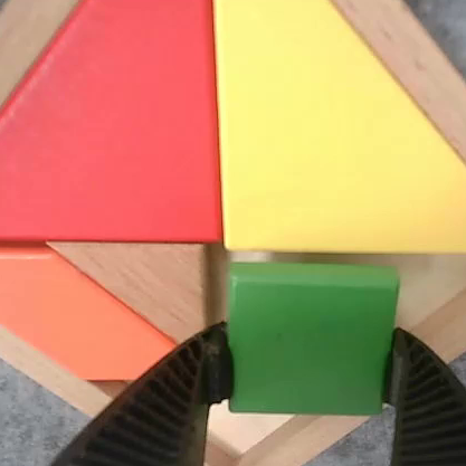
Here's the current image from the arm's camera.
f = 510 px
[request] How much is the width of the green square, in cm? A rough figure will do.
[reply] 4 cm
